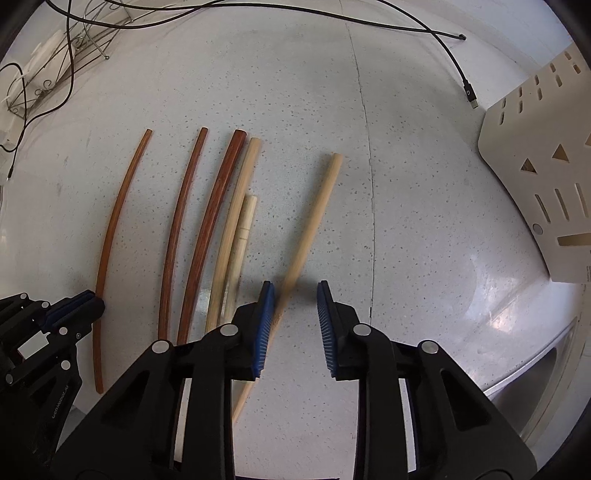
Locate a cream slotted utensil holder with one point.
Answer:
(536, 177)

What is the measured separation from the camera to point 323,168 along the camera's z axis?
0.454ft

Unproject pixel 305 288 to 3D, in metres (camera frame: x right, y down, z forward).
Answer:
(0.007, 0.033, 0.133)

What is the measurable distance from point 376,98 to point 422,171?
0.065 metres

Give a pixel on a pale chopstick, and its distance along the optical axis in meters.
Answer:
(318,214), 0.135 meters

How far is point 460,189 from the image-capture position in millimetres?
138

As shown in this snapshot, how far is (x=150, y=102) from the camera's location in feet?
0.467

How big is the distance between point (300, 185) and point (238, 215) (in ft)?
0.136

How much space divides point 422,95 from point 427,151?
2.25 inches

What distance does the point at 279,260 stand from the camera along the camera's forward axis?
135mm

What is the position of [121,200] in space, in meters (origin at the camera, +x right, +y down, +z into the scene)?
(-0.130, -0.025, 0.134)

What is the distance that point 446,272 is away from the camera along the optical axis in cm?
13.4

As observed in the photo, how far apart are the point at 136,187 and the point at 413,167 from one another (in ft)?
0.659

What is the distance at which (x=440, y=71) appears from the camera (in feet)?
0.481

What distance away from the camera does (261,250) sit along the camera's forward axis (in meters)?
0.135

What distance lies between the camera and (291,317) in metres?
0.132
